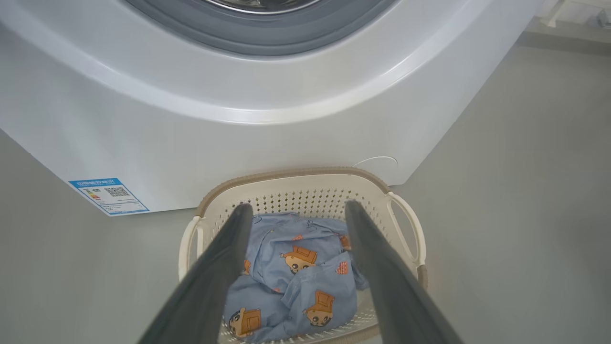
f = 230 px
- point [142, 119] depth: 24cm
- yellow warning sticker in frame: false
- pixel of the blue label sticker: [109, 196]
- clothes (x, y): [295, 281]
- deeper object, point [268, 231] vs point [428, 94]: point [268, 231]
